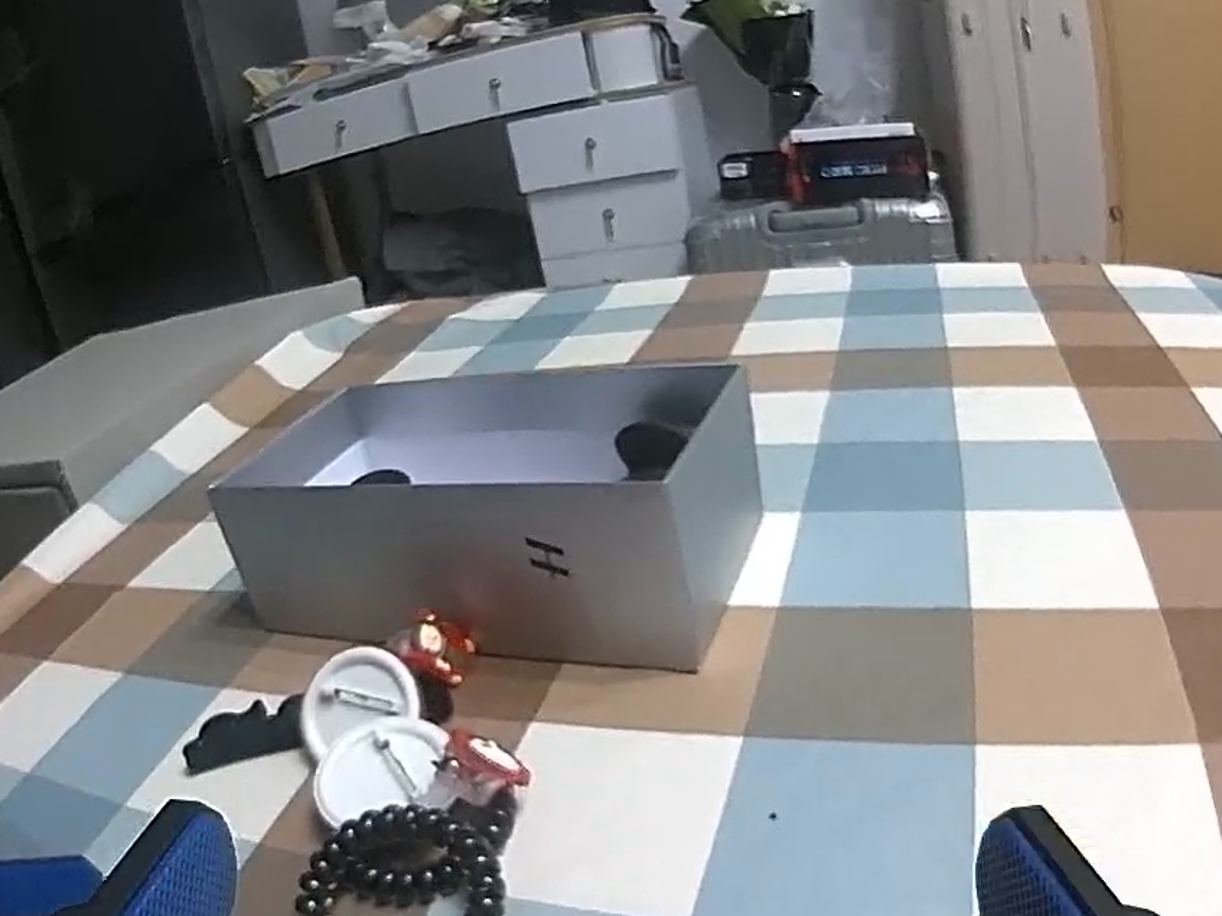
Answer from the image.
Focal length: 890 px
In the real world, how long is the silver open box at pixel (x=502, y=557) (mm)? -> 197
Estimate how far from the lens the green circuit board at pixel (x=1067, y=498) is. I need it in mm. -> Not in view
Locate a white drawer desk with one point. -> (x=531, y=131)
